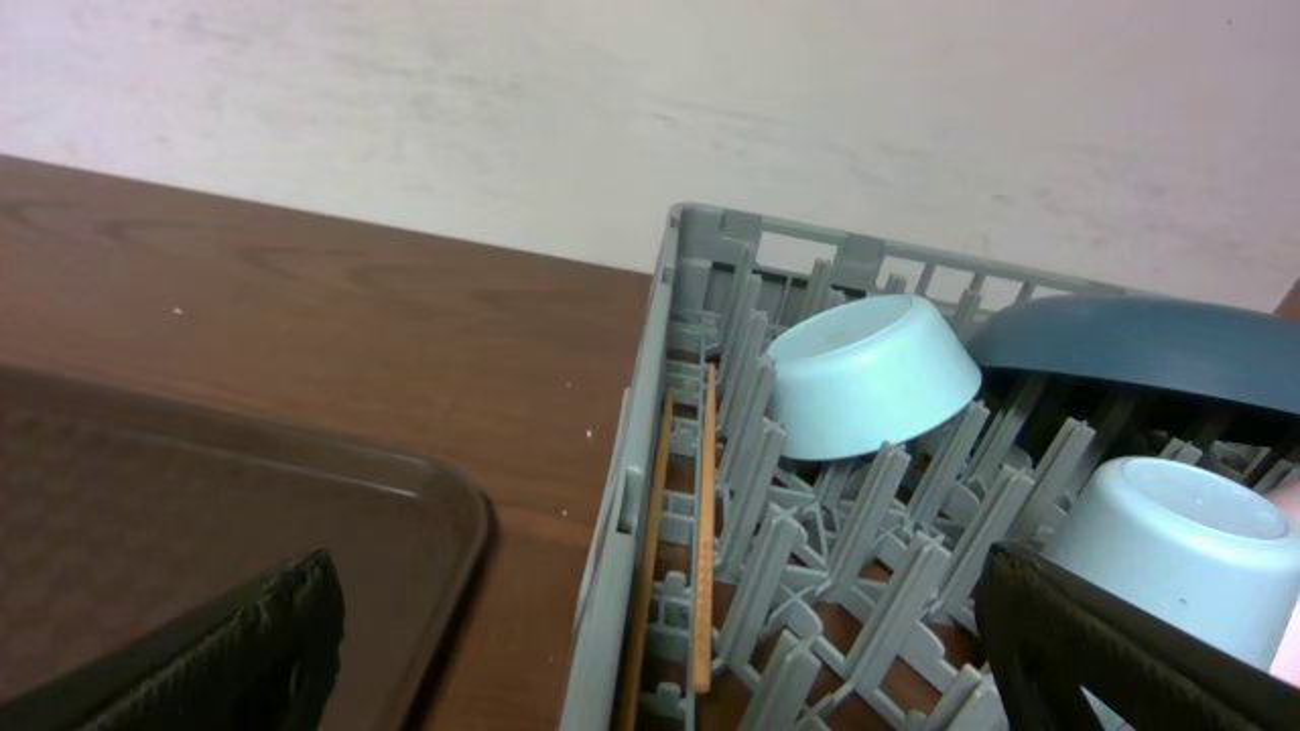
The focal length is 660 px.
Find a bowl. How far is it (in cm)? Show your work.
Pixel: (878, 372)
Opposite edges: (768, 408), (959, 344)
Size in the image = sqrt((959 - 768)**2 + (408 - 344)**2) = 201 px
Actual size ~ 9.9 cm
Distance = focal length * actual size / size in the image = 660 * 9.9 / 201 = 32.5 cm
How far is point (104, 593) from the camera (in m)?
0.254
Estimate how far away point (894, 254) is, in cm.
50.5
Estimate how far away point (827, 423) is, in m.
0.321
